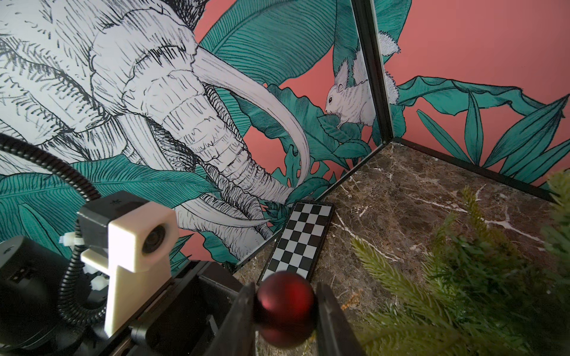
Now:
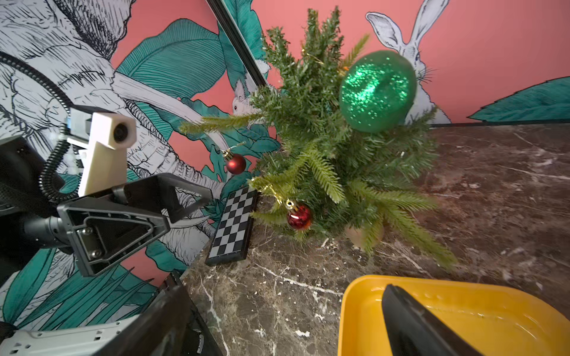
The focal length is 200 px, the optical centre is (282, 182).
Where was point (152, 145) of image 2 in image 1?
[226, 140]
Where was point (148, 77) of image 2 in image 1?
[234, 55]
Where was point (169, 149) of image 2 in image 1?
[243, 147]
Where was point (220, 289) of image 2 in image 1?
hidden
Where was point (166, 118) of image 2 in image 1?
[247, 110]
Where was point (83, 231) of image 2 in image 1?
out of view
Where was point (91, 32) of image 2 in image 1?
out of view
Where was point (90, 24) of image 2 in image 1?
out of view
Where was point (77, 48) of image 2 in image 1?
[158, 13]
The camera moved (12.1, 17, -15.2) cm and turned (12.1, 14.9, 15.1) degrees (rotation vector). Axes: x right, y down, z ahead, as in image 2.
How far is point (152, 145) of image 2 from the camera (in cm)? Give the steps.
Same point in image 1: (226, 140)
Lens distortion: small
Corrected for the turn = (226, 140) rotated by (-12.1, -14.9, -15.1) degrees = (161, 205)
Disparity in y = 205 − 145 = 60 px
Pixels from centre = 205 − 182 = 23 px
Depth = (focal length × move down − pixels from centre × move ahead) ÷ disparity = (200 × 17 − 23 × (-15.2)) ÷ 60 = (3400 − (-349.6)) ÷ 60 = 3749.6 ÷ 60 = 62.5 cm
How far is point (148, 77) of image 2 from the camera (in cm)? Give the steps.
Same point in image 1: (234, 55)
Lens distortion: small, but non-square pixels can throw off triangulation
Depth by eye ≈ 58.9 cm
